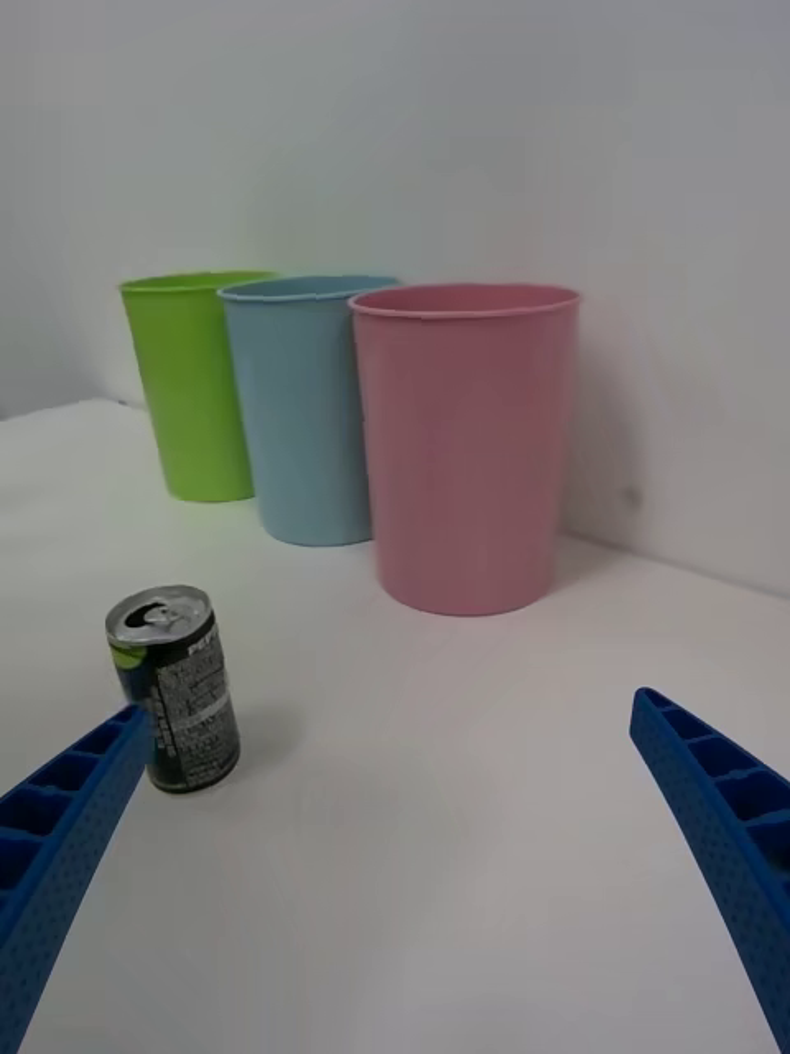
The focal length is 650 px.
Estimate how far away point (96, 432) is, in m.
0.96
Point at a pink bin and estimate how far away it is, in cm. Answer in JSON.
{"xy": [468, 419], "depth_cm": 42.1}
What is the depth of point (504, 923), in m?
0.28
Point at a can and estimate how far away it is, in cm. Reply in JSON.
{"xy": [168, 652], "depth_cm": 31.0}
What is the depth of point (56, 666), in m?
0.46
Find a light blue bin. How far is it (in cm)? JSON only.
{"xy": [295, 364], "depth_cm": 52.1}
